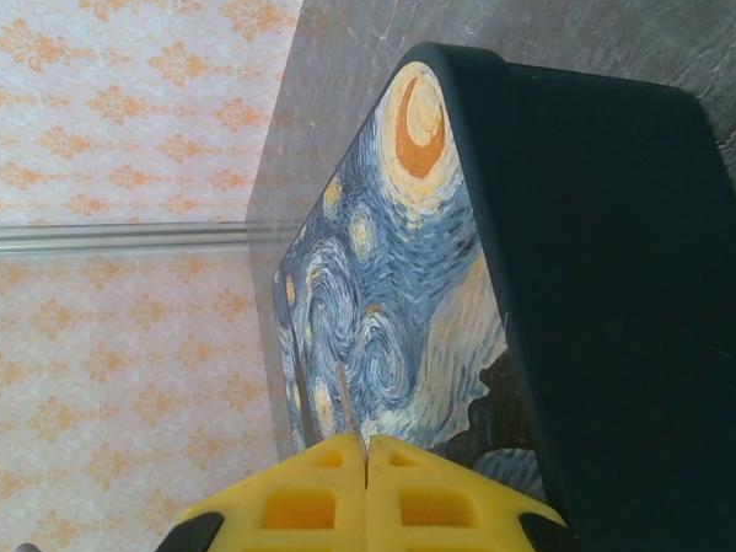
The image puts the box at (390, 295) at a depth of 4.5 inches.
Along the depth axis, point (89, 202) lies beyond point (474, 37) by 18.5 inches.
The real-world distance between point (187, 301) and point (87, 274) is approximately 5.8 inches.
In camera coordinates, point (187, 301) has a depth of 29.8 inches.
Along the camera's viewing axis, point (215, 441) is 27.5 inches out.
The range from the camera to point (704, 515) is 3.0 inches.
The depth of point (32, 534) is 23.3 inches.
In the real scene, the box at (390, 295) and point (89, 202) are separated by 27.1 inches, point to point.
